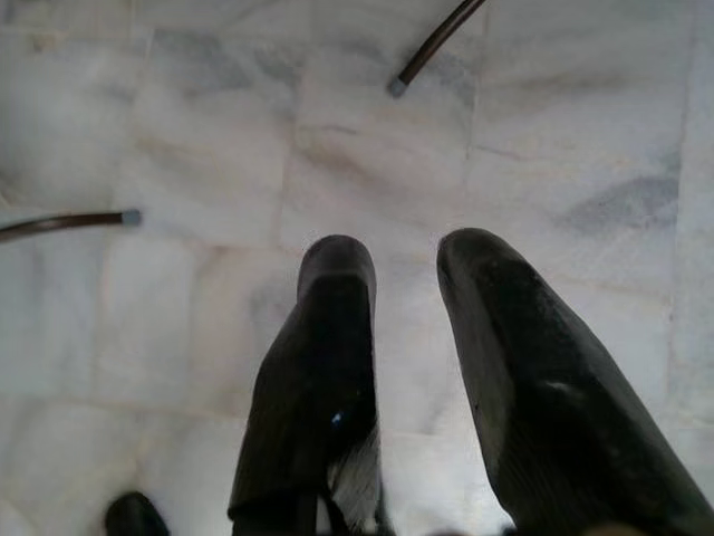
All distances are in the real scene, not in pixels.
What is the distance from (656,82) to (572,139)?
0.187m

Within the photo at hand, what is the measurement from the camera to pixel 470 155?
0.712 meters

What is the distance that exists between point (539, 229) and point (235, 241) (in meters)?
0.471

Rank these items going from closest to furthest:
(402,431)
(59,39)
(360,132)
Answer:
(402,431), (360,132), (59,39)

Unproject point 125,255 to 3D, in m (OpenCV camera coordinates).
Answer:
(-0.372, -0.010, 0.711)

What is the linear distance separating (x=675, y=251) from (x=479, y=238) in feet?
2.449

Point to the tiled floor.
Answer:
(201,145)

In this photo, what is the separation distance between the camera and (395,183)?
707 millimetres

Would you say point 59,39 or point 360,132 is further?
point 59,39

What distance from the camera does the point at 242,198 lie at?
2.342 ft

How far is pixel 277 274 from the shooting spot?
2.253 ft

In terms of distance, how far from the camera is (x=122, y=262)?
2.320 feet

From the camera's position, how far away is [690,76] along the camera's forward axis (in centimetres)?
74.6

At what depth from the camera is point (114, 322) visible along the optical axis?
2.245ft

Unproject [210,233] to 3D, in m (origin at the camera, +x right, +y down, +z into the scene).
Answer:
(-0.233, -0.044, 0.704)

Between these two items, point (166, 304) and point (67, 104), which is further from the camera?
point (67, 104)

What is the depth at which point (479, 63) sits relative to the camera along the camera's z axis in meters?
0.742

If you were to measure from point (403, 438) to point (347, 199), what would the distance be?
0.365 m
